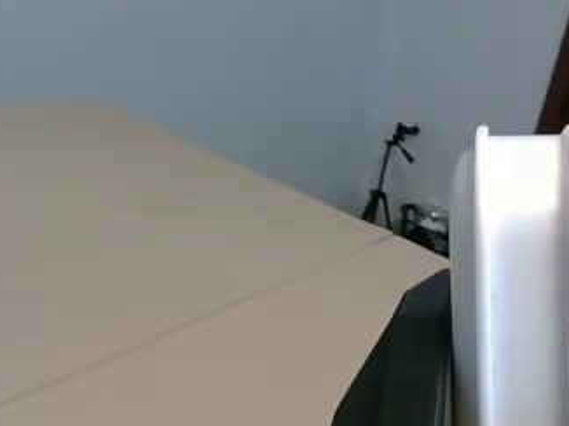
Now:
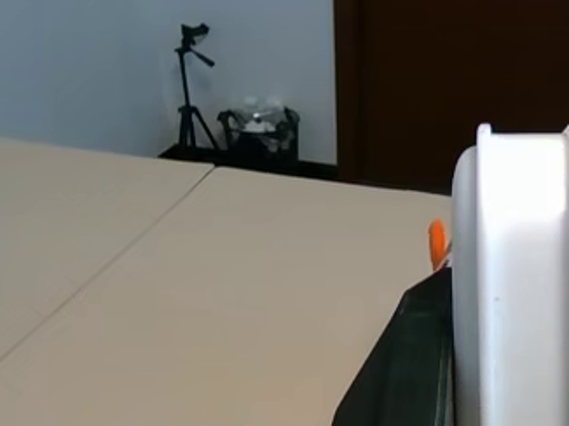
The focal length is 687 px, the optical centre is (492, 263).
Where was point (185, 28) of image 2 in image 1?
[400, 126]
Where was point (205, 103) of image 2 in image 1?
[394, 193]
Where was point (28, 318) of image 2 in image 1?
[202, 306]
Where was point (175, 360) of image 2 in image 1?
[307, 382]
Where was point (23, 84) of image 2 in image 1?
[257, 135]
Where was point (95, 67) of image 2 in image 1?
[317, 137]
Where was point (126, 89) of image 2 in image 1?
[334, 163]
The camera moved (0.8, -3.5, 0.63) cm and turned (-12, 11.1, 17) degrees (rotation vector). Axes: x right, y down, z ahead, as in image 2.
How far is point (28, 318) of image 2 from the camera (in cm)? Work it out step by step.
In image 1: (202, 306)
Lens distortion: too large to triangulate
Estimated depth ≈ 54.7 cm
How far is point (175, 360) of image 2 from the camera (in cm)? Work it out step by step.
In image 1: (307, 382)
Lens distortion: small
Without the rotation = (307, 382) rotated by (12, -11.1, -17) degrees = (187, 313)
Disparity in y = 313 - 360 = -47 px
Pixels from centre = 313 - 263 = 50 px
Depth = (focal length · move down - pixels from centre · move ahead) / disparity = (687 · (-3.5) - 50 · 0.63) / (-47) = (-2404.5 - 31.5) / (-47) = -2436 / (-47) = 51.8 cm
